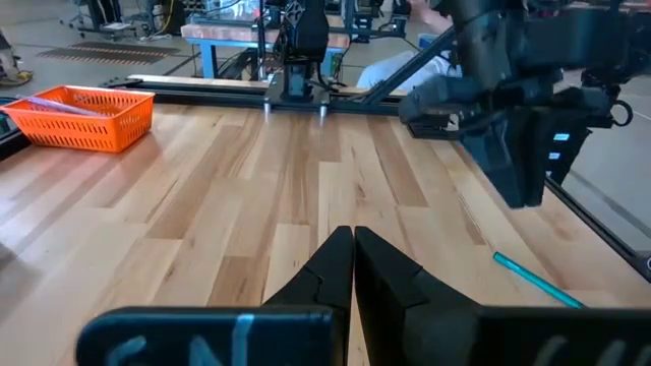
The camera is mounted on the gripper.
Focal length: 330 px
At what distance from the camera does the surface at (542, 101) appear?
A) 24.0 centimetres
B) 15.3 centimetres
A
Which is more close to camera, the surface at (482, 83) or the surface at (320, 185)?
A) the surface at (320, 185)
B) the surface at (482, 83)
B
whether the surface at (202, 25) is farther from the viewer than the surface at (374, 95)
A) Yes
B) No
A
